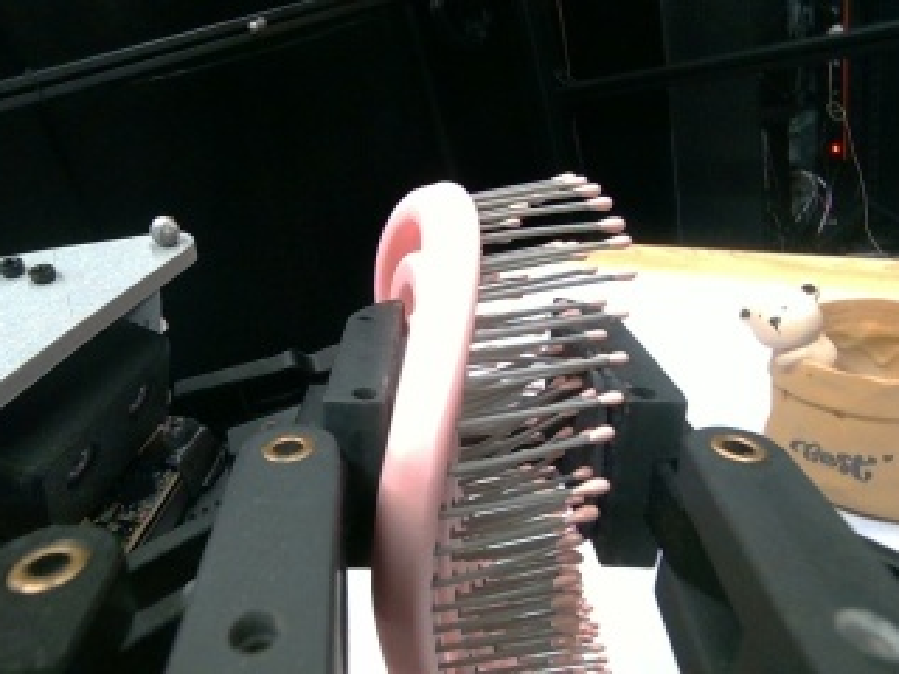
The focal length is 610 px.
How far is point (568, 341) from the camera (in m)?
0.094
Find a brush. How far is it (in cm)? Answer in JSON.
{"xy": [484, 512], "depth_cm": 8.4}
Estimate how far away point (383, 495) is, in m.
0.074
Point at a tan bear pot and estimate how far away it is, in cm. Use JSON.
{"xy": [875, 417], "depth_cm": 24.1}
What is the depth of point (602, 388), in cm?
8.5
